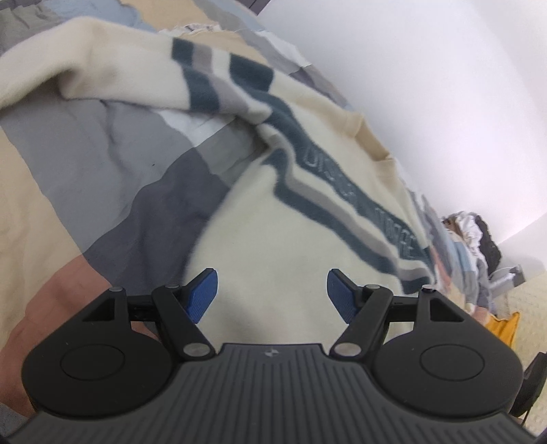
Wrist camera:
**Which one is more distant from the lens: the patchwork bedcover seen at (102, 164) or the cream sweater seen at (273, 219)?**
The cream sweater

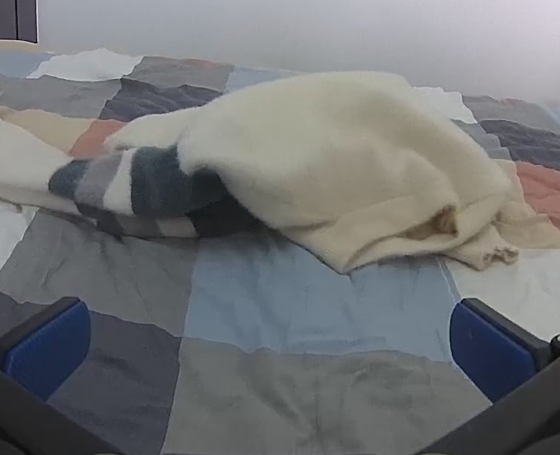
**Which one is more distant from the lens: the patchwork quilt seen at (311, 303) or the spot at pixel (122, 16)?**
The spot at pixel (122, 16)

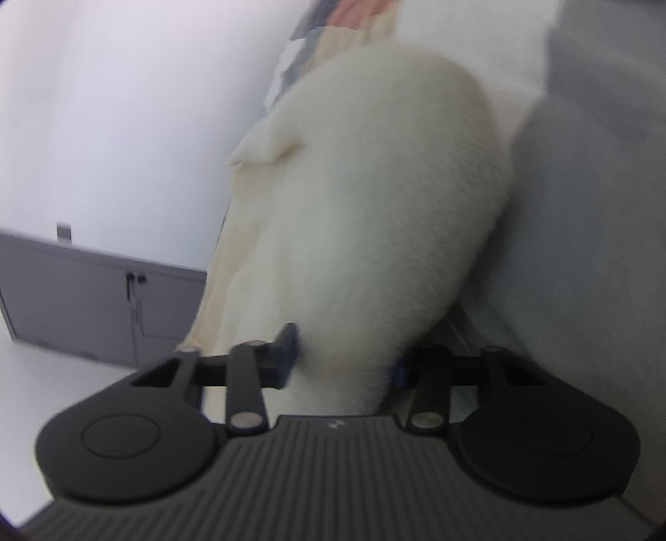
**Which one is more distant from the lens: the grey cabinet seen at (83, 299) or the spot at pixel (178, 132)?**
The grey cabinet seen at (83, 299)

